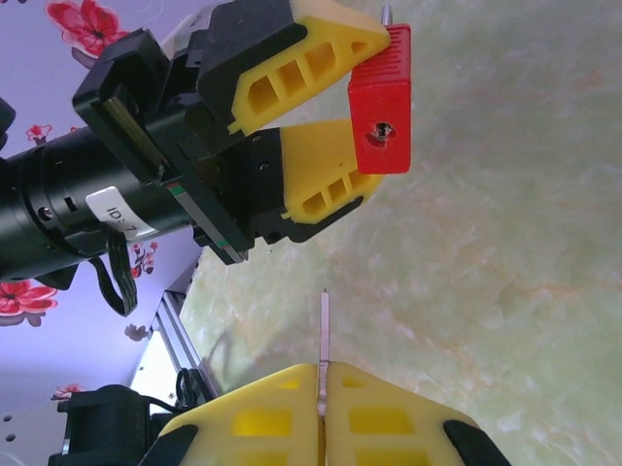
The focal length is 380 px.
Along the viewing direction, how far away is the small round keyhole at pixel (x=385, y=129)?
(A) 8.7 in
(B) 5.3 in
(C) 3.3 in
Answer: (B) 5.3 in
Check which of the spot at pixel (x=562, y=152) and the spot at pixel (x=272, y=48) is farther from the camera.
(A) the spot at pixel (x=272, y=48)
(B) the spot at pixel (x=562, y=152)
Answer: (B) the spot at pixel (x=562, y=152)
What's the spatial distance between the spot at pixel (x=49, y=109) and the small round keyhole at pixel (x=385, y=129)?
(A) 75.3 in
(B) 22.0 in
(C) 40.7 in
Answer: (B) 22.0 in
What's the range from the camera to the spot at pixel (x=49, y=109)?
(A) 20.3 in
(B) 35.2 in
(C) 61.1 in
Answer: (A) 20.3 in
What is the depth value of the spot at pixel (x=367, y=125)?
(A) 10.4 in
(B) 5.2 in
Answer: (B) 5.2 in
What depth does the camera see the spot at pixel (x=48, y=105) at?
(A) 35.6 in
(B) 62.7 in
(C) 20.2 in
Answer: (C) 20.2 in
